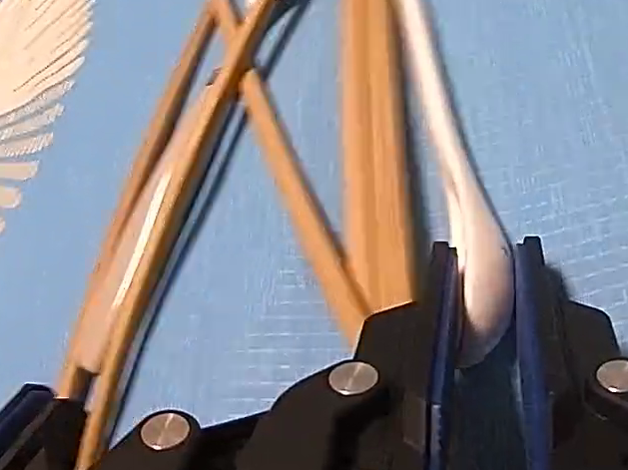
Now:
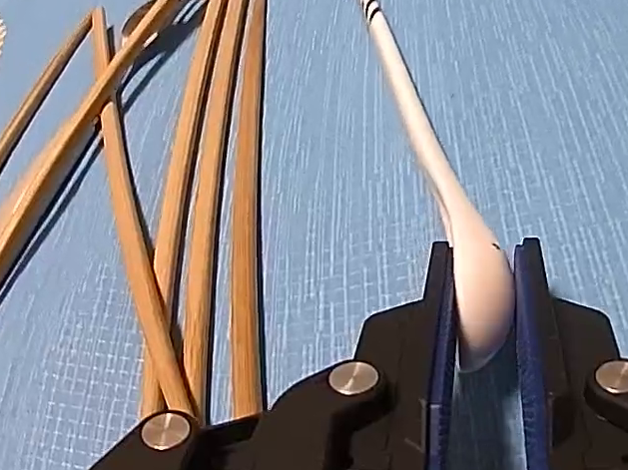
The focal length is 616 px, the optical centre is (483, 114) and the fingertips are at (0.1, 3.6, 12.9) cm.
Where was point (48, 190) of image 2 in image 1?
[187, 181]
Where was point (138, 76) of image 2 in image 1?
[272, 34]
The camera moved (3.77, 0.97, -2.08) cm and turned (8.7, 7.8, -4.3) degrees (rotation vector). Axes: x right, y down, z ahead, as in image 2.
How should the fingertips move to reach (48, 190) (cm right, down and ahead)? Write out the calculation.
Match in image 1: (187, 181)
Lens distortion: too large to triangulate
Depth: about 17.1 cm
Right of the camera: about -14.9 cm
Down from the camera: about 2.6 cm
Offset = (right, down, depth) - fingertips = (-14.9, 2.6, 17.1) - (0.1, 3.6, 12.9) = (-15.0, -1.0, 4.2) cm
Would the fingertips close on that exact spot? no
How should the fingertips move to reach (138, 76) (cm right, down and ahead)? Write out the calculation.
Match in image 1: (272, 34)
Lens distortion: too large to triangulate
Depth: about 22.0 cm
Right of the camera: about -14.0 cm
Down from the camera: about -1.6 cm
Offset = (right, down, depth) - fingertips = (-14.0, -1.6, 22.0) - (0.1, 3.6, 12.9) = (-14.1, -5.2, 9.1) cm
Would the fingertips close on that exact spot? no
